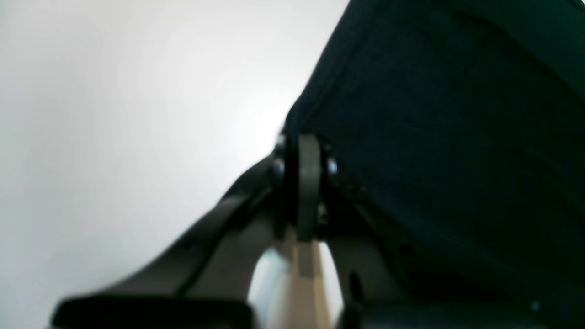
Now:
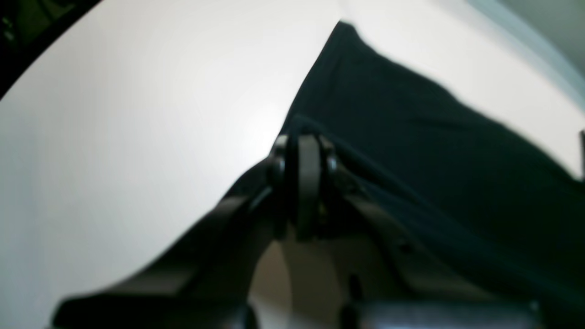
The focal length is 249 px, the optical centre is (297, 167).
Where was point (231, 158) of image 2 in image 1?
[122, 115]
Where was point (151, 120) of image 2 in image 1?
out of view
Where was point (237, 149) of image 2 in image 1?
[139, 96]
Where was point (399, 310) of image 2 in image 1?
on the gripper
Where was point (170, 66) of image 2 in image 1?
out of view
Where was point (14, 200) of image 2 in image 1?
out of view
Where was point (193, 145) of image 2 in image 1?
[37, 90]
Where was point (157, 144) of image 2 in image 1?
out of view
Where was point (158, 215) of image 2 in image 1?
out of view
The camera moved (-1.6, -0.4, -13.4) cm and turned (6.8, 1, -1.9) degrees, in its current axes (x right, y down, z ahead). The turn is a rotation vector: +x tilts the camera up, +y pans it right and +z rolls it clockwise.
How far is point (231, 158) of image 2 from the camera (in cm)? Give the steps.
In image 1: (122, 115)
Lens distortion: small
With the camera's turn undone = (122, 115) rotated by (-6.8, -1, 1.9) degrees = (120, 139)
Parallax in x = 120 - 231 = -111 px
Pixels from centre = 120 - 297 = -177 px
Depth = (focal length * move right - pixels from centre * move ahead) / parallax = (249 * (-1.6) - (-177) * (-13.4)) / (-111) = (-398.4 - 2371.8) / (-111) = -2770.2 / (-111) = 25.0 cm
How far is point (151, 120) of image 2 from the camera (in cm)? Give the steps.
In image 1: out of view, so can't triangulate
Estimated depth: about 24.4 cm
